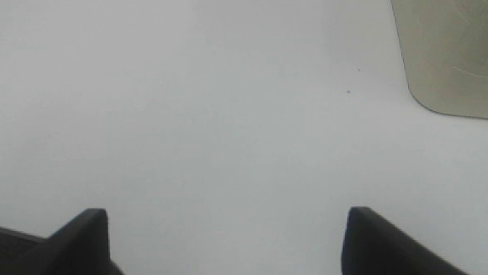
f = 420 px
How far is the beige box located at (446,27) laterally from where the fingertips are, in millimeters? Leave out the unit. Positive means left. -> -194
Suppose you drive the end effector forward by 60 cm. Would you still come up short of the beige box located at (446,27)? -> No
